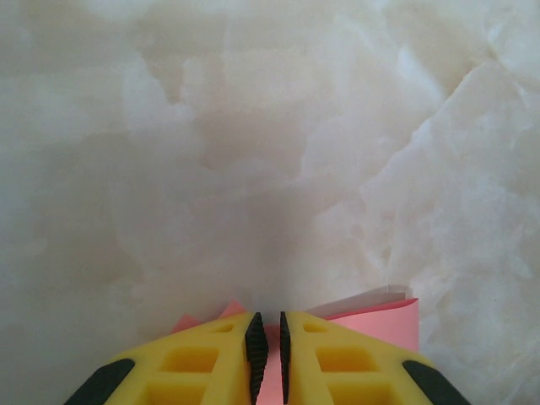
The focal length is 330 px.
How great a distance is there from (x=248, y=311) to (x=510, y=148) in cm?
12.3

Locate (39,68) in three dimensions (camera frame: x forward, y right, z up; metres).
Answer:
(0.069, -0.047, 0.029)

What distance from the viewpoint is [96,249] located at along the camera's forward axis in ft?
0.248

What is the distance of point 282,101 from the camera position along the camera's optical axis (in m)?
0.091

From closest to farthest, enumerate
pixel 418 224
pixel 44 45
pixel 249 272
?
1. pixel 44 45
2. pixel 249 272
3. pixel 418 224

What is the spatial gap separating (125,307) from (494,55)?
153 mm

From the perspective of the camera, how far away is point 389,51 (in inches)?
4.13

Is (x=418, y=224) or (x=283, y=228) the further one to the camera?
(x=418, y=224)

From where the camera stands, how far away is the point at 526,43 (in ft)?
0.432

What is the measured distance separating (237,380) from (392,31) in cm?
10.9

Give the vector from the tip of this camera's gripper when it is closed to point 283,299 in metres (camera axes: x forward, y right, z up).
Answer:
(0.002, 0.005, 0.007)

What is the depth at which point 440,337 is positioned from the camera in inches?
4.86

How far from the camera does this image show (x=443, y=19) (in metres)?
0.113

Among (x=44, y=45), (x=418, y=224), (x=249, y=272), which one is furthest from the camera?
(x=418, y=224)

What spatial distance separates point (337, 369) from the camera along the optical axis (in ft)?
0.238

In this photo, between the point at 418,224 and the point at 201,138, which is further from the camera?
the point at 418,224

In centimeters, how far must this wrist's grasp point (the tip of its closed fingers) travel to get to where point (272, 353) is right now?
0.8

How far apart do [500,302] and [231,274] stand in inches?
4.71

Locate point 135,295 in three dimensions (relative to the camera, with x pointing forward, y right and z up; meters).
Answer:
(0.080, -0.031, -0.022)

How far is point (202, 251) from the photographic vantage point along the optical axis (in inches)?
3.37

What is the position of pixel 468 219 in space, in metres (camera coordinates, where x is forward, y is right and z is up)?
(0.125, 0.078, -0.005)

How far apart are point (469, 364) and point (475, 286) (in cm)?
3.2

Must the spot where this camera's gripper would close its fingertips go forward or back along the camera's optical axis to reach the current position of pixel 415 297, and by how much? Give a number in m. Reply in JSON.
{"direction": "forward", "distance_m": 0.023}

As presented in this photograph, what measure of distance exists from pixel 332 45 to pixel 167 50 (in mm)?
48

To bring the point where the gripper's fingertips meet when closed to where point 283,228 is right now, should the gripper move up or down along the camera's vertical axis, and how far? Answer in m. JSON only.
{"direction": "up", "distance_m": 0.028}

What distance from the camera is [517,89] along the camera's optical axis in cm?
13.2

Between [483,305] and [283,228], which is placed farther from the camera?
[483,305]
